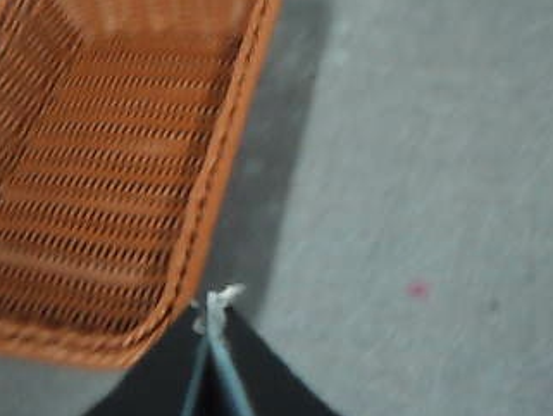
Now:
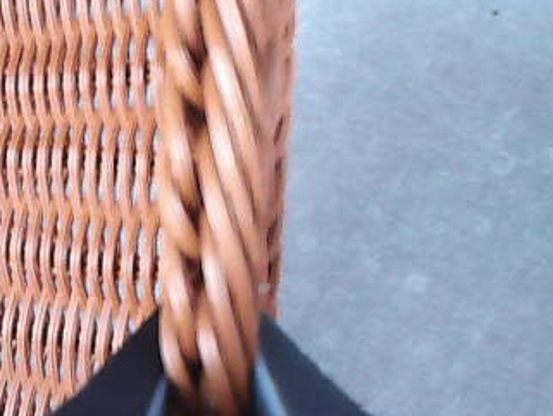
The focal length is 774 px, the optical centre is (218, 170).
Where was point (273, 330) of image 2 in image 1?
on the gripper
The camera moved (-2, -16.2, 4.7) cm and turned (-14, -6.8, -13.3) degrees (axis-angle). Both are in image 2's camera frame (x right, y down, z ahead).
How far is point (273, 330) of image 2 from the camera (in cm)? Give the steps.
Match in image 1: it moves with the camera, so can't triangulate
Depth ≈ 11.8 cm
